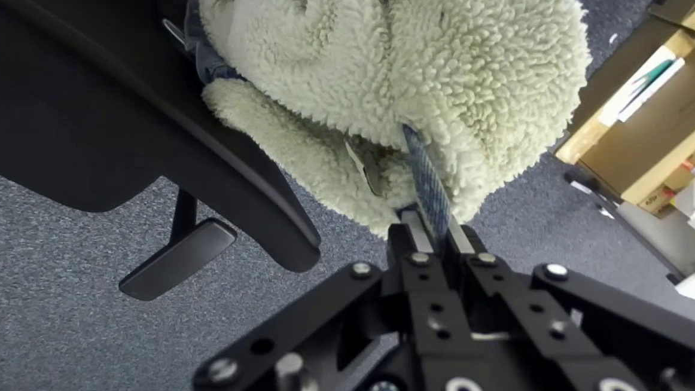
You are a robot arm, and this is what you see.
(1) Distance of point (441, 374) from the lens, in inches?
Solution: 2.9 in.
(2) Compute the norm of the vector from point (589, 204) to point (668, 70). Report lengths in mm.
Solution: 950 mm.
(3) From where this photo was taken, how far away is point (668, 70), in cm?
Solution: 154.6 cm.
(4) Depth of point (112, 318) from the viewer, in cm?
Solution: 187.2 cm.
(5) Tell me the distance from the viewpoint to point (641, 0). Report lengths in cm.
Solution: 150.5 cm.
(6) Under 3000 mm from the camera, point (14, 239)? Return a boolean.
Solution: True
